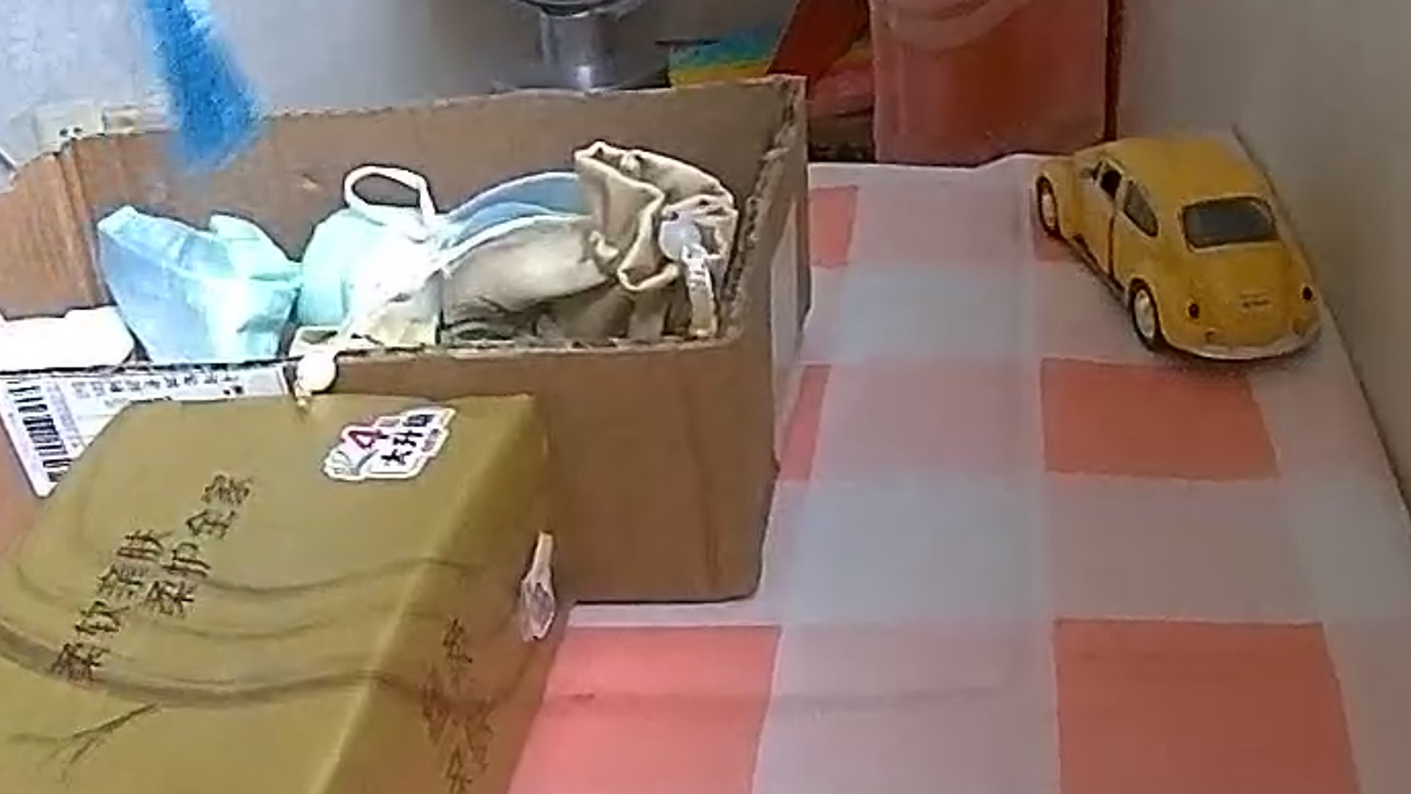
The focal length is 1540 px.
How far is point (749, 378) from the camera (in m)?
0.292
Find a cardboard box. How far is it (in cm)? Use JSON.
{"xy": [353, 392], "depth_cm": 28.2}
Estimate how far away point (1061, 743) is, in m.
0.282
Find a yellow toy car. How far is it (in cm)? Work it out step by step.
Location: (1194, 239)
Edge pixels: (1114, 285), (1274, 205)
Size in the image = √((1274 - 1114)² + (285 - 205)²) = 179 px
Physical size ≈ 4.9 cm
Depth = focal length · physical size / size in the image = 1540 · 4.9 / 179 = 42.2 cm
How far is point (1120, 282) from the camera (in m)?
0.414
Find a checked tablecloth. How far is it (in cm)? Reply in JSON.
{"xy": [1174, 680], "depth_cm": 29.6}
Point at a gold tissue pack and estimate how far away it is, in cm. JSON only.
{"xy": [210, 659], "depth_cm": 21.4}
